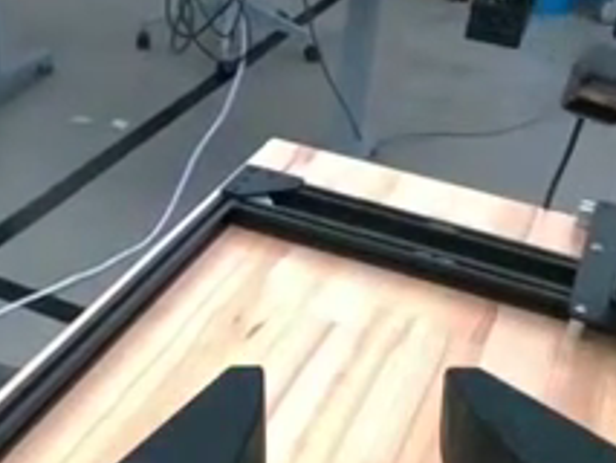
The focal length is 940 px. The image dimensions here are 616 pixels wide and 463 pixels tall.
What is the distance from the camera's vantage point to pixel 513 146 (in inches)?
123.27

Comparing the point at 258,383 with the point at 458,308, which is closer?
the point at 258,383

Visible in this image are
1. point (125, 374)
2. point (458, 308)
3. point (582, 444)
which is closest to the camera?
point (582, 444)

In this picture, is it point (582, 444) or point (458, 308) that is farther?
point (458, 308)

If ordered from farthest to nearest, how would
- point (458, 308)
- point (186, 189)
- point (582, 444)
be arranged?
point (186, 189) > point (458, 308) > point (582, 444)

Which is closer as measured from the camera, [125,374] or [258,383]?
[258,383]

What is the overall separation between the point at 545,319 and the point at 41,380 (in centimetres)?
40.0

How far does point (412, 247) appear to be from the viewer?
0.82 m

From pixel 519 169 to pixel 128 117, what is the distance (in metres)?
1.26

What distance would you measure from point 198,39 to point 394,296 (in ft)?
9.68

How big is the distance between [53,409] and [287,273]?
0.804ft

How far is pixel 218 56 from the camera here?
3.52 m

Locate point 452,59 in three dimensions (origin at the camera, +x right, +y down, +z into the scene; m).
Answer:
(0.565, -0.676, 3.733)

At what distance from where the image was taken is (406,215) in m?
0.86

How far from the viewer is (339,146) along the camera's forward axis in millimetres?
2983

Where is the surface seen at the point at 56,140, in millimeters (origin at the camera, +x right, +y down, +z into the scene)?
(-776, -279, 2862)

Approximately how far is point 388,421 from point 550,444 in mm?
573

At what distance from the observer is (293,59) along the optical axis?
3.56m

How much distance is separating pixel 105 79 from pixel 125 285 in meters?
2.69

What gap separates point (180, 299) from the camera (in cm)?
74.1

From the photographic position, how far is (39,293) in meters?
2.16

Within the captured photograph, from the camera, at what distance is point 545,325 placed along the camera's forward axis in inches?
29.89

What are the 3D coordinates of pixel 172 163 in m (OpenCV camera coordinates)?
(-0.410, -0.202, 2.799)
